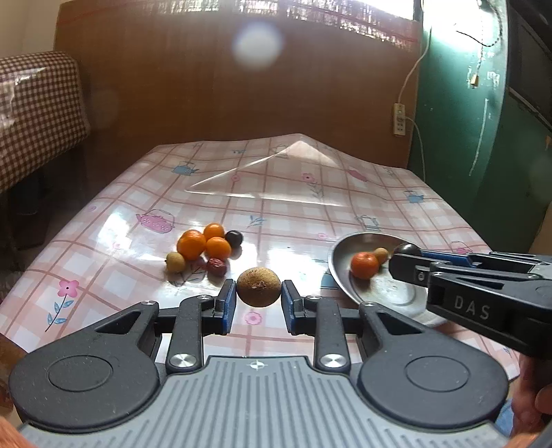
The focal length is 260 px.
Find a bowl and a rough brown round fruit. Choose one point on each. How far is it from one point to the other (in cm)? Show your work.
Bowl: at (345, 272), depth ~ 28.6 cm
Rough brown round fruit: at (258, 286), depth ~ 13.5 cm
Gap across the image ~ 10.2 cm
Depth gap = 28.6 - 13.5 = 15.1 cm
Straight-line distance = sqrt(gap across the image**2 + depth gap**2) = sqrt(10.2**2 + 15.1**2) = 18.2 cm
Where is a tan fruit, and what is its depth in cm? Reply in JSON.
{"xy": [175, 261], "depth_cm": 27.7}
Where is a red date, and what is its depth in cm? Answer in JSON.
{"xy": [216, 266], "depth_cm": 28.6}
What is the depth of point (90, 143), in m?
0.961
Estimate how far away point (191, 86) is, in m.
0.886
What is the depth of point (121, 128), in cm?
94.2
